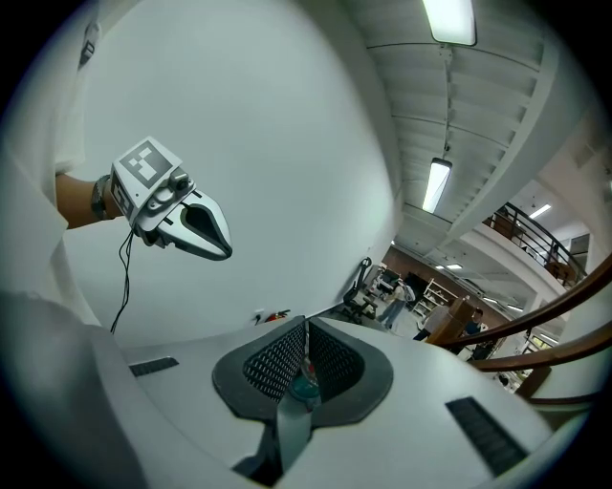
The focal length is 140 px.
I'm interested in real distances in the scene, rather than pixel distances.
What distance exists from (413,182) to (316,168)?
2.00m

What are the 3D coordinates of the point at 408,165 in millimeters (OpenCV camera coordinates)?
(1367, -1092, 1563)

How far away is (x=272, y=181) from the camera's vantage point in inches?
24.76

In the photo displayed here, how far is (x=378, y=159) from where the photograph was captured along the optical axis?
3.840 ft

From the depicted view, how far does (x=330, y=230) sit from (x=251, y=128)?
2.925ft

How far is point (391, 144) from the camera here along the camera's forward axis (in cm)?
122.4

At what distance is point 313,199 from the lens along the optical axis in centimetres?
86.5

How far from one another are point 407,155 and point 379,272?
254.5 centimetres

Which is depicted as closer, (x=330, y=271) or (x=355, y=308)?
(x=330, y=271)

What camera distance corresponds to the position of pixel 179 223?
155 millimetres

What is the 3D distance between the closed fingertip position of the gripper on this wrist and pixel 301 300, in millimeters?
1398

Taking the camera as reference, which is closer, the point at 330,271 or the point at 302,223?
the point at 302,223

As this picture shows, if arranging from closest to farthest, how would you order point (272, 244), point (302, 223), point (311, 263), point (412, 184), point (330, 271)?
1. point (272, 244)
2. point (302, 223)
3. point (311, 263)
4. point (330, 271)
5. point (412, 184)

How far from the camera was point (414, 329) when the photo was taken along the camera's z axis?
12.521 feet

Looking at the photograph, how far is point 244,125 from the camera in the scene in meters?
0.42

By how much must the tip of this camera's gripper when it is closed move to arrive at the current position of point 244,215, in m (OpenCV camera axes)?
(-0.277, -0.194, 0.509)

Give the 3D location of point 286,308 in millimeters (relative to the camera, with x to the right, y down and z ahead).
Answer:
(-195, 585, 1286)

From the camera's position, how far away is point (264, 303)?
1020 mm

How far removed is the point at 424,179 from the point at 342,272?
176.8 cm

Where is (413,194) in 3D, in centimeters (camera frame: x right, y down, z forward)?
(187.3, -92.3, 213.4)

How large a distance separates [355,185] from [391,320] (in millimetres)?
3651

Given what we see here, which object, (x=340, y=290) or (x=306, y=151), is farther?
(x=340, y=290)

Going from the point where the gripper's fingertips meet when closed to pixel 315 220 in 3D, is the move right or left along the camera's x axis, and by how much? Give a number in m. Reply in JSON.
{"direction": "right", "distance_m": 0.060}

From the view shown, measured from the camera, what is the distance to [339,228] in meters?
1.26

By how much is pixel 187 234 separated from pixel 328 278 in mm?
1552

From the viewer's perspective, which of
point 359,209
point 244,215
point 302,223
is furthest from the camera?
point 359,209

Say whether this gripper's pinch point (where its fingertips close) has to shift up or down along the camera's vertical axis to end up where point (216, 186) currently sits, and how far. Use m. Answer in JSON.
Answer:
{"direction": "up", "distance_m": 0.281}
